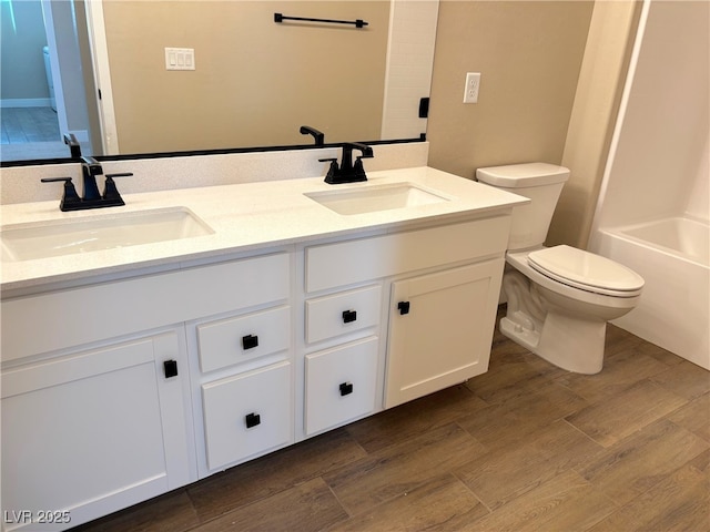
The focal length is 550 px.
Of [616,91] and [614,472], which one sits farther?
[616,91]

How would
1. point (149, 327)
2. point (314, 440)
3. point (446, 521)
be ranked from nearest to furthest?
point (149, 327) < point (446, 521) < point (314, 440)

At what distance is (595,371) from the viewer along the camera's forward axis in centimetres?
243

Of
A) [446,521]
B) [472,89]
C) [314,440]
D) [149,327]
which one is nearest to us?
[149,327]

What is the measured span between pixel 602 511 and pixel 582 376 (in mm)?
791

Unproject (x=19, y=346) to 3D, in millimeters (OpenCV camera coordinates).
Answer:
(-719, 172, 1176)

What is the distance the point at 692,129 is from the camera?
2.87m

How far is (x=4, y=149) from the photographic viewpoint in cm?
149

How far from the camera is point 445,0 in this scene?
212 centimetres

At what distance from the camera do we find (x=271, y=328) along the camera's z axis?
153 cm

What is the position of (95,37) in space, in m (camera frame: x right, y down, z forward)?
(-0.73, -0.64, 1.54)

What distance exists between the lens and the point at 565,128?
277cm

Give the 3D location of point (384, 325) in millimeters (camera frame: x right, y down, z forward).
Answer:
(95, 193, 1779)

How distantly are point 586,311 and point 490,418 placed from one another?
619mm

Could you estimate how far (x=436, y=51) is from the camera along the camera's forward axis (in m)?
2.18

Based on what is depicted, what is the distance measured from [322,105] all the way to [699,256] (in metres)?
2.26

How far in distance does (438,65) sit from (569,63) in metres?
0.81

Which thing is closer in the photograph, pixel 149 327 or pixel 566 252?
pixel 149 327

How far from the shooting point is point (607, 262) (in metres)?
2.44

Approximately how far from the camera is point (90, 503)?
141 centimetres

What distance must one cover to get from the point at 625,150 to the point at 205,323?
7.38ft

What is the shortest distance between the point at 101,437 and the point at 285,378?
0.51m
